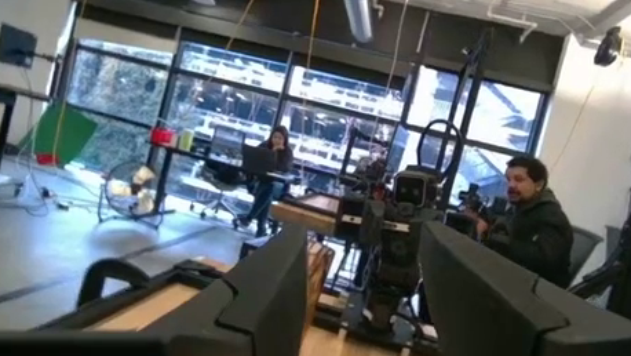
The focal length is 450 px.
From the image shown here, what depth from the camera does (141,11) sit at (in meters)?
4.965

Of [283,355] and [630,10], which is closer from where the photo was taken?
[283,355]

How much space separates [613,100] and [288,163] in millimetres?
3185

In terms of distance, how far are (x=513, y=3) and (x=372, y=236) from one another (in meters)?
4.278

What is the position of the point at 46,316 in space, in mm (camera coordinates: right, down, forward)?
(-1298, 667, 2185)

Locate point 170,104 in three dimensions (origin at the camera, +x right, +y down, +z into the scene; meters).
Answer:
(-1.599, -0.815, 4.941)

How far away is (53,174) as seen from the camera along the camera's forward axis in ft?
15.375

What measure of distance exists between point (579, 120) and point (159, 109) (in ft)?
14.164

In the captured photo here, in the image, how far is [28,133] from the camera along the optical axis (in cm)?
452.2

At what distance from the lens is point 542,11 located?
4.100m

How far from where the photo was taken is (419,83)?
4561 millimetres

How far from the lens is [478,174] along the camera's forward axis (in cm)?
457.7

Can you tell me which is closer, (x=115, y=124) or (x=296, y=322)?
(x=296, y=322)

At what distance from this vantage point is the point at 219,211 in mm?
4656

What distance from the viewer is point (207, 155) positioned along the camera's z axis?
4537mm

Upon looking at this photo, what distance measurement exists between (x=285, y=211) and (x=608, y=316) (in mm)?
2025

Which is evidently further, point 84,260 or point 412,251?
point 84,260
